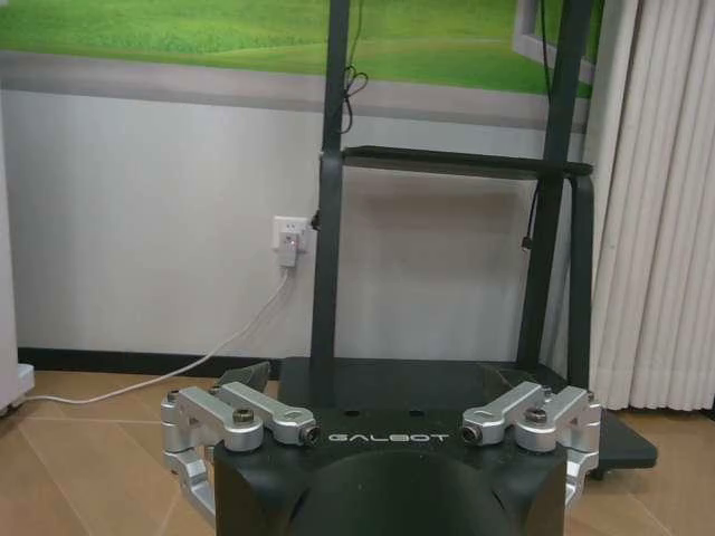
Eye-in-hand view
Q1. Find the depth of pixel 644,60.
A. 27.8 centimetres
B. 94.7 centimetres
C. 15.1 centimetres
D. 51.3 centimetres
A1. B.

Q2. Quick one: depth of pixel 518,151?
A. 66.7 centimetres
B. 109.6 centimetres
C. 296.0 centimetres
D. 180.1 centimetres
A2. B.

Q3. Is the distance from the camera to pixel 493,171 smaller than the distance from the camera to pixel 208,313?
A. No
B. Yes
A3. B.

Q4. Where along the depth axis is pixel 292,236, counting from the camera?
A. 107.6 centimetres
B. 59.1 centimetres
C. 32.5 centimetres
D. 17.8 centimetres
A4. A.

Q5. How far into the scene is pixel 677,467, counting from the camera?
A. 41.6 centimetres
B. 88.7 centimetres
C. 402.8 centimetres
D. 189.0 centimetres
A5. B.

Q6. Please tell me the depth of pixel 326,351 as seen from the camera.
A. 165.0 centimetres
B. 41.4 centimetres
C. 82.6 centimetres
A6. C.

